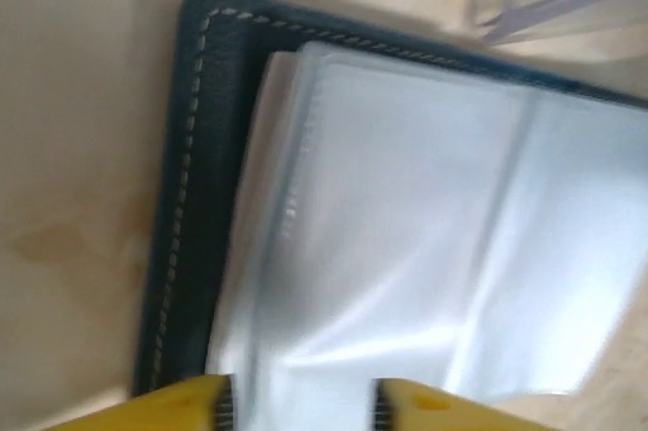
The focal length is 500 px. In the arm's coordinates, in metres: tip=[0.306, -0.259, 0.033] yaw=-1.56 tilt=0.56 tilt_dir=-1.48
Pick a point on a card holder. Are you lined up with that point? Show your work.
Card holder: pixel (410, 252)
Spot straight below the gripper: (283, 375)
Gap right in the image ≈ 0.031 m
Gap up in the image ≈ 0.021 m
Image right, in the arm's axes = (cos(yaw), sin(yaw)) = (cos(-1.56), sin(-1.56)) = (0.011, -1.000)
Image up, in the arm's axes = (-sin(yaw), cos(yaw)) = (1.000, 0.011)
Move = gap right × image right + gap up × image up = 0.031 × (0.011, -1.000) + 0.021 × (1.000, 0.011) = (0.021, -0.031) m
Goal = tip + move = (0.306, -0.259) + (0.021, -0.031) = (0.327, -0.290) m
Length of the move = √(0.021² + (-0.031)²) = 0.037 m
Lined up (within 0.02 m)? 0.037 ≥ 0.02, so no
